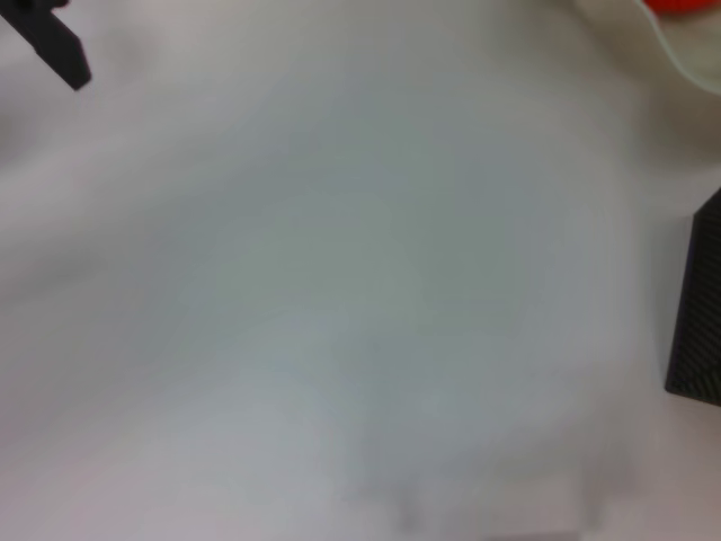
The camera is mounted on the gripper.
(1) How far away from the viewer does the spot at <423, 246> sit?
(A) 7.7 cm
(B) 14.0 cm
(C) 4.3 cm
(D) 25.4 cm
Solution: (D)
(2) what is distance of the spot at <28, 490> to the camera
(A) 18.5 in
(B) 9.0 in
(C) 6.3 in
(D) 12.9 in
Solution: (B)
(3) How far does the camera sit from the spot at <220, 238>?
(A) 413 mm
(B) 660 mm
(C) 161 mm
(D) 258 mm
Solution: (D)
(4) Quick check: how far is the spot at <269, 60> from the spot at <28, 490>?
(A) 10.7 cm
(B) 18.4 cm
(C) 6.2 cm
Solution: (B)
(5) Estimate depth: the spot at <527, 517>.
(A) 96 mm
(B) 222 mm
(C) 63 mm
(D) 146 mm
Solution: (B)
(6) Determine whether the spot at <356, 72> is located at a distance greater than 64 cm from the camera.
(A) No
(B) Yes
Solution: (A)
